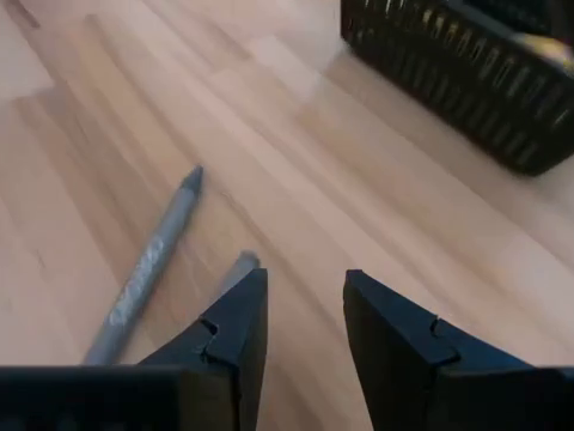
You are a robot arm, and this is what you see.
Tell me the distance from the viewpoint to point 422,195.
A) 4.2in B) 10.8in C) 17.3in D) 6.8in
D
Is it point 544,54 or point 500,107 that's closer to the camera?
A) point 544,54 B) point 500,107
A
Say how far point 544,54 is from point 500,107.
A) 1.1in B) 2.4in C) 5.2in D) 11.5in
A
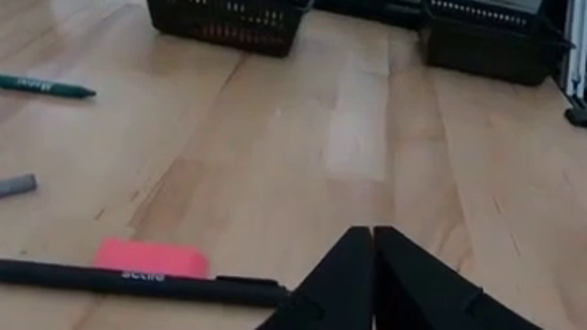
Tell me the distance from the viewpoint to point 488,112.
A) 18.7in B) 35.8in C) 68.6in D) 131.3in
A
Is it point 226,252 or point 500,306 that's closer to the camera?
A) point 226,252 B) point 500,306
B
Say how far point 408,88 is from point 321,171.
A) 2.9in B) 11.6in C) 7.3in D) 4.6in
C
